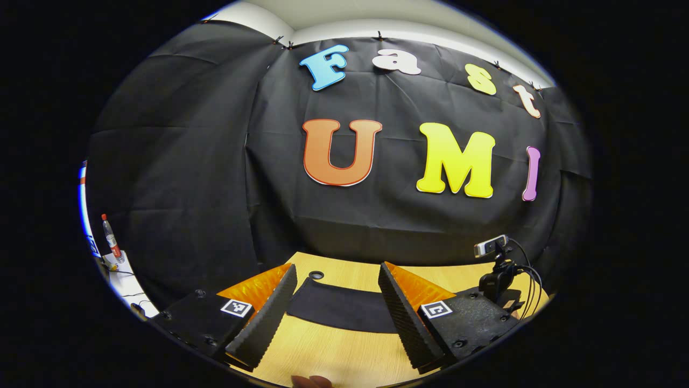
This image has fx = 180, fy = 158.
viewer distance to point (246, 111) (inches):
25.0
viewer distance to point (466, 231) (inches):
22.4
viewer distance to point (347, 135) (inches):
25.0
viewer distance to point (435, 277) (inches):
21.7
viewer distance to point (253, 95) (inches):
25.0
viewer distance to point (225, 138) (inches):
22.7
